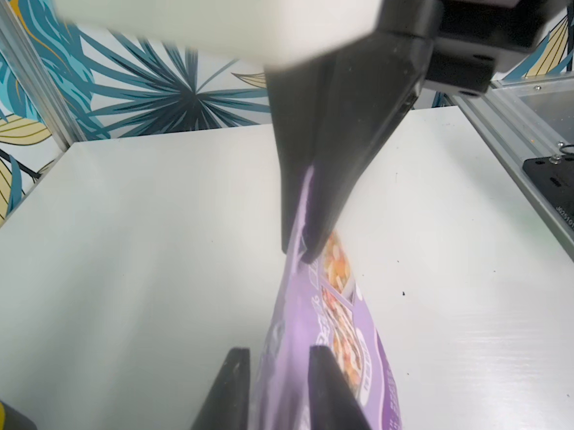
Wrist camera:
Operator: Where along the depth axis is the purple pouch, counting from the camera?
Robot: 10.6 cm
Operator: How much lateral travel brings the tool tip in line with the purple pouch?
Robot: right by 0.7 cm
